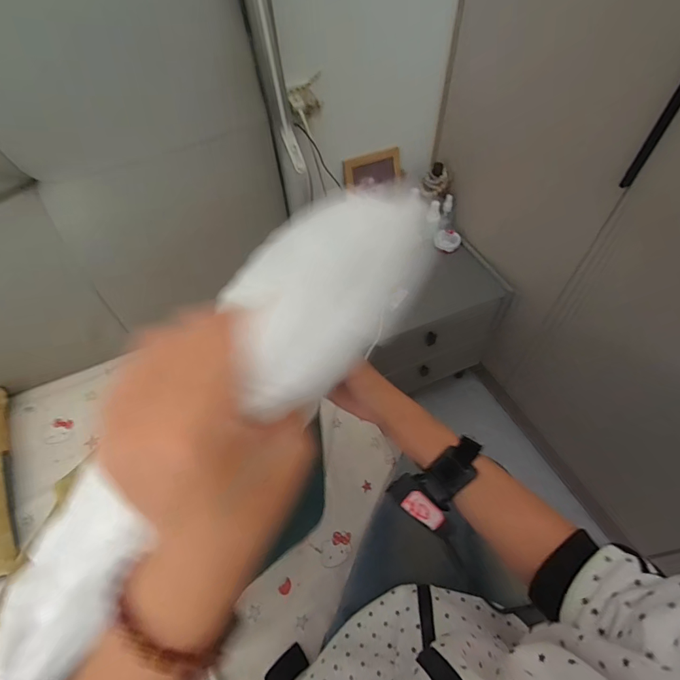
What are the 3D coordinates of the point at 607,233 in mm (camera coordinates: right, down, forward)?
(455, -182, 659)

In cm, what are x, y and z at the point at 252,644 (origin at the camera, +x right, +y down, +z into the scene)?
(-12.0, 41.5, 52.9)

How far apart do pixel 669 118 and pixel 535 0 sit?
0.35 meters

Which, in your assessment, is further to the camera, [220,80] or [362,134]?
[362,134]

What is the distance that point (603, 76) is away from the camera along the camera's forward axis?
0.61 metres

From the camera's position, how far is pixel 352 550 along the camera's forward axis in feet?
1.88

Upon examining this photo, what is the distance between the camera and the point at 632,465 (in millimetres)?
812

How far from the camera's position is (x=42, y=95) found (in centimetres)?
48.6

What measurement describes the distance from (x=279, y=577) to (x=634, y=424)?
2.391 ft

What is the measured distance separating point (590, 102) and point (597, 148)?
7.6cm

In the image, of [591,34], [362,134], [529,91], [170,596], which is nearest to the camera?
[170,596]

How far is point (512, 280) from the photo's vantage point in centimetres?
94.4

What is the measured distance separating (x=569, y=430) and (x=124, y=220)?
40.32 inches

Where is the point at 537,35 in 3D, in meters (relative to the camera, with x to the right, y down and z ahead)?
(0.355, -0.549, 0.699)

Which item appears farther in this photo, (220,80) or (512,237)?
(512,237)

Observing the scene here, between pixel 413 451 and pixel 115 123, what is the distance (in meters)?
0.59

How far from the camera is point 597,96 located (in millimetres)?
625

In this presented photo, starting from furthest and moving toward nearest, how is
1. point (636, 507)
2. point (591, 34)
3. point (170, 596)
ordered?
point (636, 507)
point (591, 34)
point (170, 596)

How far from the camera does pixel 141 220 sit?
60.9cm

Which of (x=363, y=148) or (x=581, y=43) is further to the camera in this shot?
(x=363, y=148)

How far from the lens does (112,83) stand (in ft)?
1.73

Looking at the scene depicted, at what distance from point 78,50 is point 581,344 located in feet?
3.15

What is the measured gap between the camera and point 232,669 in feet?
1.67
